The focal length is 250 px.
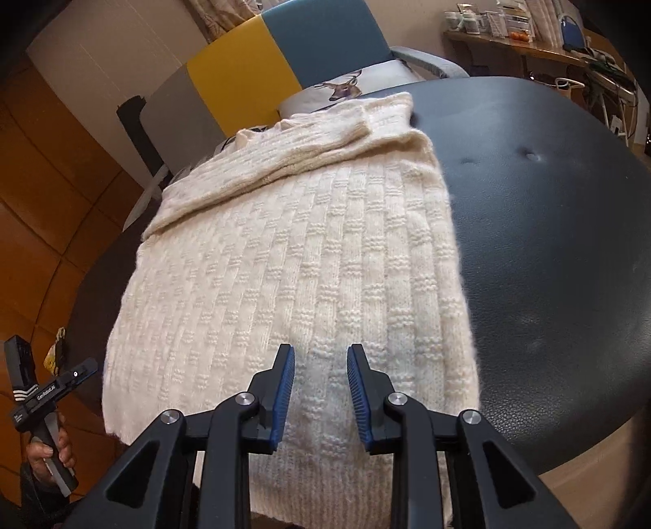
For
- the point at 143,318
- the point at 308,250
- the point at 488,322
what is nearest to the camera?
the point at 488,322

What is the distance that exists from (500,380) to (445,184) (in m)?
0.152

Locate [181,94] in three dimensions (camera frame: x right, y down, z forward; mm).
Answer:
(-584, -807, 717)

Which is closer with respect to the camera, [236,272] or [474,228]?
[474,228]

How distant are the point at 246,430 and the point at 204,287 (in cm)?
17.4

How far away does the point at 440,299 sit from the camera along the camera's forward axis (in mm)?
126

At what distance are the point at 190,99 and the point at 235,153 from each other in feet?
2.665

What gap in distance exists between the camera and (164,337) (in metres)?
0.194

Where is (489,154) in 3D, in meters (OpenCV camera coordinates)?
(0.163, -0.123, 0.175)

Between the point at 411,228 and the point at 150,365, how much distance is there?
24.3cm

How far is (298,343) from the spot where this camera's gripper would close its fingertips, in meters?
0.018

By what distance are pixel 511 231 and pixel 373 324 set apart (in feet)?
0.392

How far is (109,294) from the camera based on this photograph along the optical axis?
0.395m

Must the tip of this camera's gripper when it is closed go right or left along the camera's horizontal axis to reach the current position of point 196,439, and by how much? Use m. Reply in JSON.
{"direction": "left", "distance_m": 0.039}

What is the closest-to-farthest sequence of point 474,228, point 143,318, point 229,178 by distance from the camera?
point 474,228 → point 143,318 → point 229,178

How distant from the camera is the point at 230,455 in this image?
50 millimetres

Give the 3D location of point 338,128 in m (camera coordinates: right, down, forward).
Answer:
(0.025, -0.193, 0.269)

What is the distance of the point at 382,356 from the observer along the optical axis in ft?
0.405

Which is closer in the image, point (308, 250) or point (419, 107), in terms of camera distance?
point (308, 250)

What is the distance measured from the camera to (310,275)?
17.1cm

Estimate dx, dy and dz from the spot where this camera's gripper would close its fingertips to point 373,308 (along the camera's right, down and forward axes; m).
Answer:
(0.030, -0.022, 0.010)

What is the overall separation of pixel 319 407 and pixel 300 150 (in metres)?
0.242

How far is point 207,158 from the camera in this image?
0.773 m

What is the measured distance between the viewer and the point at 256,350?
15.0cm

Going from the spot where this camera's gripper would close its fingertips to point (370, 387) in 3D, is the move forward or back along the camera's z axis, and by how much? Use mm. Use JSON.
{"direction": "back", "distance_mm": 45}

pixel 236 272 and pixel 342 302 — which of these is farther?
pixel 236 272

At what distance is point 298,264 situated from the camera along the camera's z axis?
181 mm
